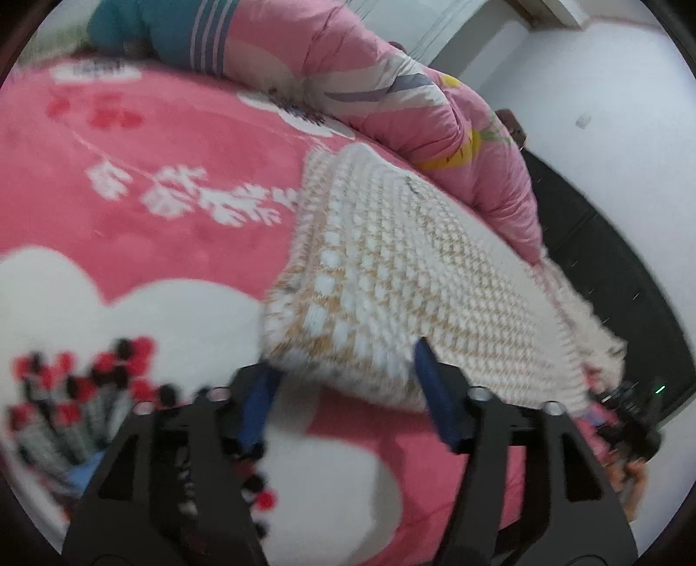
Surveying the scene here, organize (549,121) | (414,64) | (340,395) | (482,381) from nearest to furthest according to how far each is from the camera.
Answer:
(340,395) < (482,381) < (414,64) < (549,121)

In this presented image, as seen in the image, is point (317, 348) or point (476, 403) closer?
point (476, 403)

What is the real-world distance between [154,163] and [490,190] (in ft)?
2.48

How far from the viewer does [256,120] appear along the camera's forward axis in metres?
0.32

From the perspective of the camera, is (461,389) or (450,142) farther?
(450,142)

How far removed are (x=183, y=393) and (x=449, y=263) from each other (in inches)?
8.04

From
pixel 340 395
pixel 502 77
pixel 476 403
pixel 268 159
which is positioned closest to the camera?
pixel 476 403

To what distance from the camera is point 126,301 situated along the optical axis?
0.09m

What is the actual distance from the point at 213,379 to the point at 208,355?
0.01m

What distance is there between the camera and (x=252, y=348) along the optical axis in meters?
0.12

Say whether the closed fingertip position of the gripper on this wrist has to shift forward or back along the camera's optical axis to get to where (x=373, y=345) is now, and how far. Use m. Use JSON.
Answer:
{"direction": "back", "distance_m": 0.020}

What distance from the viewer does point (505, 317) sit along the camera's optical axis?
0.21 meters

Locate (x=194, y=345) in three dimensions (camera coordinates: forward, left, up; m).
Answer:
(0.101, 0.069, -0.030)

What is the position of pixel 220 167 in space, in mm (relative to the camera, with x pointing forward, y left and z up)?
(193, 110, 93)

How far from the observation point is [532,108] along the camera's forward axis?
4.325ft

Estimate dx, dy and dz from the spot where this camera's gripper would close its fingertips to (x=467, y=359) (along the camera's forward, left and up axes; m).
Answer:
(0.031, -0.079, -0.020)

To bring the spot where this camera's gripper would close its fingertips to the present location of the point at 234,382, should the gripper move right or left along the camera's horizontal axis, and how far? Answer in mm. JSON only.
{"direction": "left", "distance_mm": 40}

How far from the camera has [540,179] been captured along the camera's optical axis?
43.63 inches

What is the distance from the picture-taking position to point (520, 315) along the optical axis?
0.755 feet

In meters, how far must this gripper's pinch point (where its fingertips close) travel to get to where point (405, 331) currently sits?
0.03

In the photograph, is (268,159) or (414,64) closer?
(268,159)

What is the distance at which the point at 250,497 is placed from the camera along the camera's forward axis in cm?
7.4

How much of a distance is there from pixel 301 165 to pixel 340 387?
0.24 metres

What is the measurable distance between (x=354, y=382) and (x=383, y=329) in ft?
0.10

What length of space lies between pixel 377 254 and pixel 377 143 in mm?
516

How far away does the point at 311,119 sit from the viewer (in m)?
0.46

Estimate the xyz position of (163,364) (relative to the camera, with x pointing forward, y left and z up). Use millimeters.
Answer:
(87, 77, -36)
